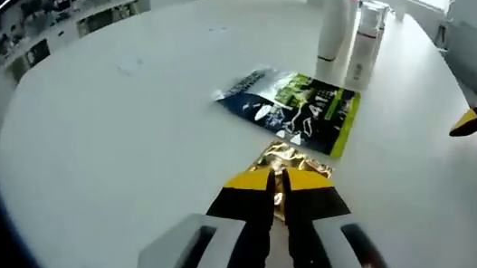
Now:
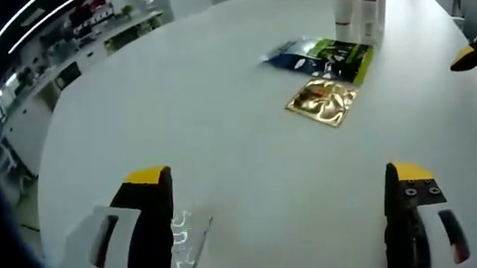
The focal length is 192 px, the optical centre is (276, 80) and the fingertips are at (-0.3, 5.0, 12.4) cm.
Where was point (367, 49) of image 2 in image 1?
[351, 99]
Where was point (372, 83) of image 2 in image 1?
[353, 156]
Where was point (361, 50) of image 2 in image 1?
[345, 100]
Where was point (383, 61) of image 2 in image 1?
[369, 118]
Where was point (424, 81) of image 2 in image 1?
[415, 154]
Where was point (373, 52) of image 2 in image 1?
[358, 105]
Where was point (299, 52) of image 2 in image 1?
[264, 94]
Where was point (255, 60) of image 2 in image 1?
[208, 96]
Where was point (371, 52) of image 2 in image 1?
[356, 103]
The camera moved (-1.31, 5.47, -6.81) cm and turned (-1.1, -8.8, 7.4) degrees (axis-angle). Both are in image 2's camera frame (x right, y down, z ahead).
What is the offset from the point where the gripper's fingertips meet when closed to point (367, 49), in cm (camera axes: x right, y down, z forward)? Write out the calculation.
Match in image 1: (351, 99)
Lens distortion: too large to triangulate
Depth ≈ 28.2 cm
Right of the camera ≈ 14.7 cm
Down from the camera ≈ -5.1 cm
From the fingertips = (right, down, depth) - fingertips = (14.7, -5.1, 28.2) - (-0.3, 5.0, 12.4) = (15.0, -10.1, 15.8) cm
Between the fingers? no
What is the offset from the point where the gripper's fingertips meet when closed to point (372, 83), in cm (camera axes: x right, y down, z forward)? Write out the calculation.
Match in image 1: (353, 156)
Lens distortion: too large to triangulate
Depth ≈ 21.8 cm
Right of the camera ≈ 12.0 cm
Down from the camera ≈ 0.4 cm
From the fingertips = (right, down, depth) - fingertips = (12.0, 0.4, 21.8) - (-0.3, 5.0, 12.4) = (12.3, -4.6, 9.4) cm
Between the fingers? no
